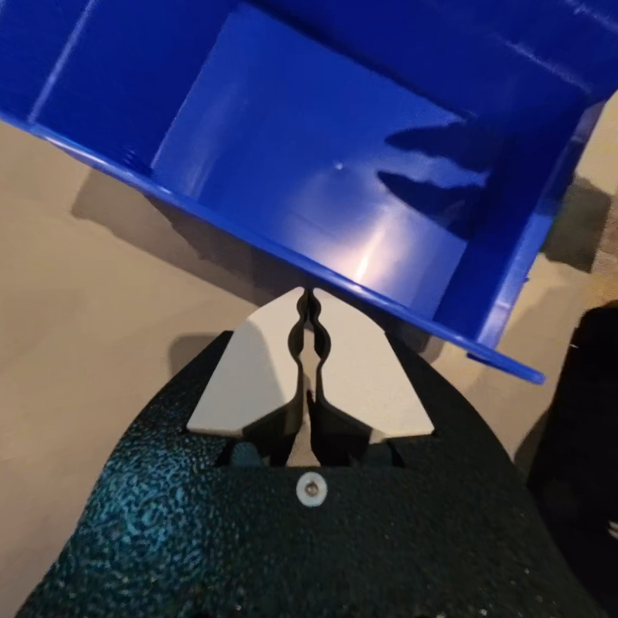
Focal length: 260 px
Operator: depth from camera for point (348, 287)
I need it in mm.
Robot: 119 mm
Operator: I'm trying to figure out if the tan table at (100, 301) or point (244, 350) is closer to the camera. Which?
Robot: point (244, 350)
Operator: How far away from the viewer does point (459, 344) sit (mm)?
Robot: 123 mm
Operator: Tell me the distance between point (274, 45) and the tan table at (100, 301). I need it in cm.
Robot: 24.9 cm
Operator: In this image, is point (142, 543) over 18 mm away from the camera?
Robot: yes
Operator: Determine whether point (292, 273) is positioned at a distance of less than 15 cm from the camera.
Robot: no
